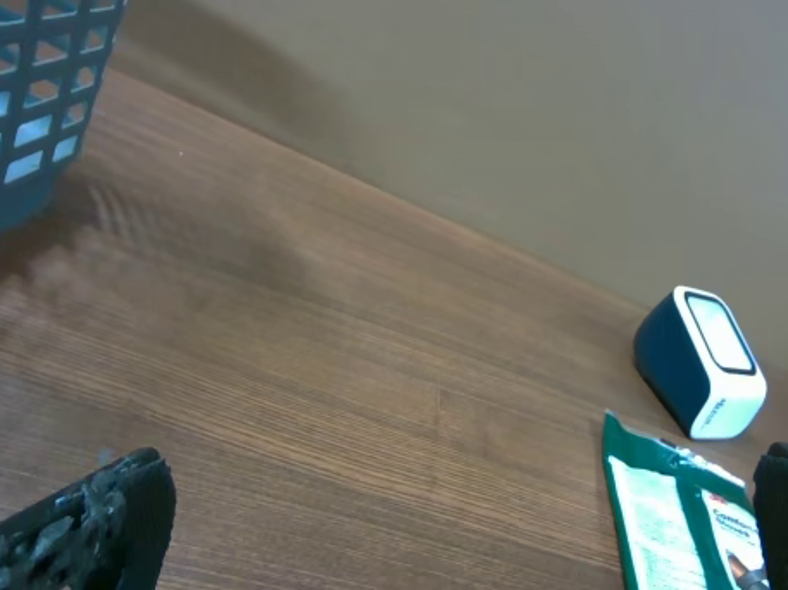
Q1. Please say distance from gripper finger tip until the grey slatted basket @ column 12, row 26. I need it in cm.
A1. approximately 26.3 centimeters

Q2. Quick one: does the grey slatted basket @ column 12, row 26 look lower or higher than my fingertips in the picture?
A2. higher

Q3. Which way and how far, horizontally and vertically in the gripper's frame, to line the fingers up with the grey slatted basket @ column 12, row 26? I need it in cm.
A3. left: 18.4 centimeters, up: 6.6 centimeters

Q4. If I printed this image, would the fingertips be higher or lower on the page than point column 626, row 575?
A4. higher

